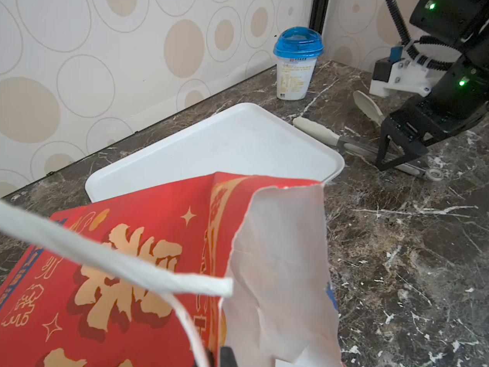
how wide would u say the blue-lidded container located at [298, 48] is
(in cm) About 8.2 cm, judging by the image.
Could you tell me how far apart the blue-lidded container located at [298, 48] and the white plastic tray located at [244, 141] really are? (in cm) Approximately 20.5 cm.
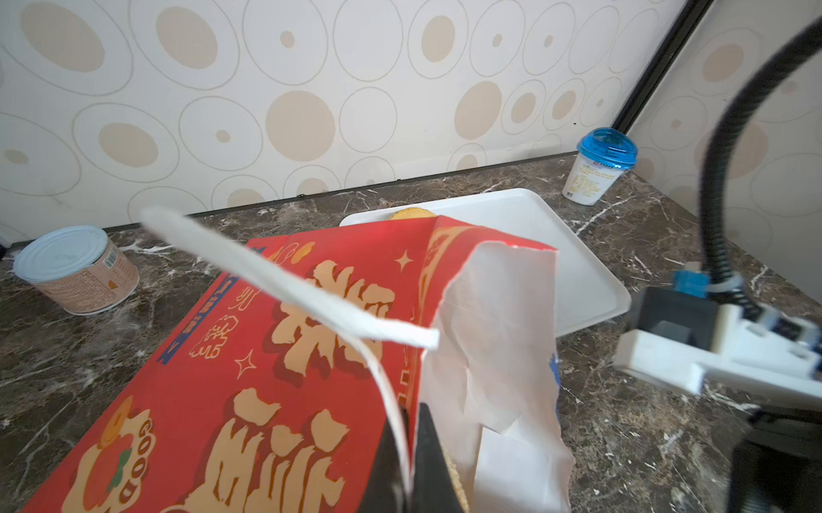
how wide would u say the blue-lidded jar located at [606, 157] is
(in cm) About 8.9 cm, judging by the image.
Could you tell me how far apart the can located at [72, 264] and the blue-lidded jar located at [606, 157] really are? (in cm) Approximately 73.8 cm.
